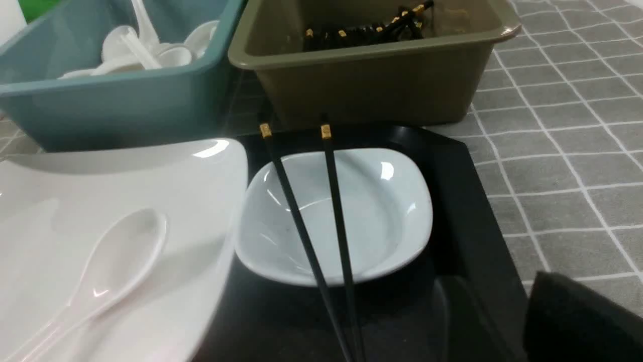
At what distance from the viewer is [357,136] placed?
0.396 m

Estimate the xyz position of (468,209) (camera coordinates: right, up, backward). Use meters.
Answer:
(0.085, -0.012, -0.280)

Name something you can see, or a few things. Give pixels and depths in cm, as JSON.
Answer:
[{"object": "dish", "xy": [382, 216], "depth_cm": 31.7}]

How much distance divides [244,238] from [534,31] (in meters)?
0.436

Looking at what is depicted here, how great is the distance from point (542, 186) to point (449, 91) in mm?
106

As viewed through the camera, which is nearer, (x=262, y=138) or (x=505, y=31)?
(x=505, y=31)

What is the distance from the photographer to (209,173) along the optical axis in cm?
36.2

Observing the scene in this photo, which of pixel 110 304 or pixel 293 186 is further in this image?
pixel 293 186

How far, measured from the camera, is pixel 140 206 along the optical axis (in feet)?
1.167

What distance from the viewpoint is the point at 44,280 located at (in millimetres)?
311

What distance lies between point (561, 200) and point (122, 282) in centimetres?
29.8

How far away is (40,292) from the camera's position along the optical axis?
0.994 feet

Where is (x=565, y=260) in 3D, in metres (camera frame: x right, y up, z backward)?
(0.144, -0.044, -0.281)

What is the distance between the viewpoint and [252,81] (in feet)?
1.712

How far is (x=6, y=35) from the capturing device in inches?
20.66

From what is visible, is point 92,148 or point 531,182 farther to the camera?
point 92,148

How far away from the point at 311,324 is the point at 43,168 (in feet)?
0.923

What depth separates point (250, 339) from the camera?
261 millimetres
